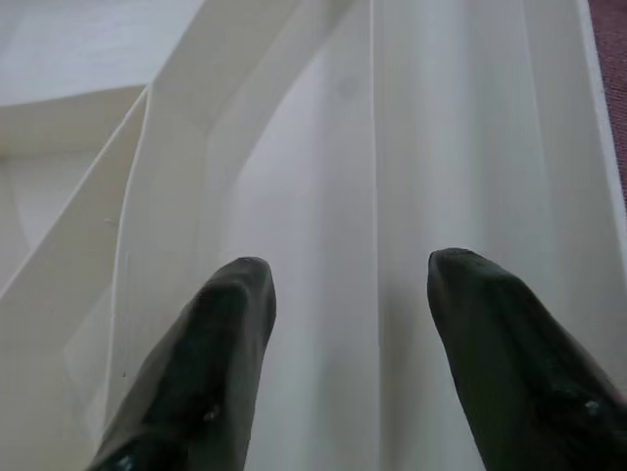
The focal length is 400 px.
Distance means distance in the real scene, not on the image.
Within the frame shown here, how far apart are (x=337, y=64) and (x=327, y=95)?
15 mm

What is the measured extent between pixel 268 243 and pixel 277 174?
0.029m

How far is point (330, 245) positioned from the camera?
14.3 cm

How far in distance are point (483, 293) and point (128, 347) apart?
9.8 cm

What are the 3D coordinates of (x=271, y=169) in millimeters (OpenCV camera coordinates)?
(-19, -26, 163)

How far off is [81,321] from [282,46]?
142 mm

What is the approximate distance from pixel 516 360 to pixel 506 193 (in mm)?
81

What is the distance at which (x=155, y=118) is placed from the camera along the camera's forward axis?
136 millimetres

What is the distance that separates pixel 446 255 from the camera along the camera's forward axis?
9.6 cm

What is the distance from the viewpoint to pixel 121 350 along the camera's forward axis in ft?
0.374

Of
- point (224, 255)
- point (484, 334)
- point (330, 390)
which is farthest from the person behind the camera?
point (224, 255)

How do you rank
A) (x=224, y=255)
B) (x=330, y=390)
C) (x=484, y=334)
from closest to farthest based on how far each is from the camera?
(x=484, y=334) < (x=330, y=390) < (x=224, y=255)

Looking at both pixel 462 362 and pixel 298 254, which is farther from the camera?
pixel 298 254

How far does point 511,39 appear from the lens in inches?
5.74

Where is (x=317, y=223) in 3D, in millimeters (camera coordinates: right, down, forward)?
(0, -4, 148)

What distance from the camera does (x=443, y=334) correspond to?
92 mm

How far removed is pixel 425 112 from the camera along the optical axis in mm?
146

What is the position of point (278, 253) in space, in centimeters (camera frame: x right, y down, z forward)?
(-1.5, 0.8, 15.1)

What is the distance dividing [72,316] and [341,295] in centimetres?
10.4

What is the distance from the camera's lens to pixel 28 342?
0.143 metres

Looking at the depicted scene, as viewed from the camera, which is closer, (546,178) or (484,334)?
(484,334)

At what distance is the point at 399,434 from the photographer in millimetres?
105
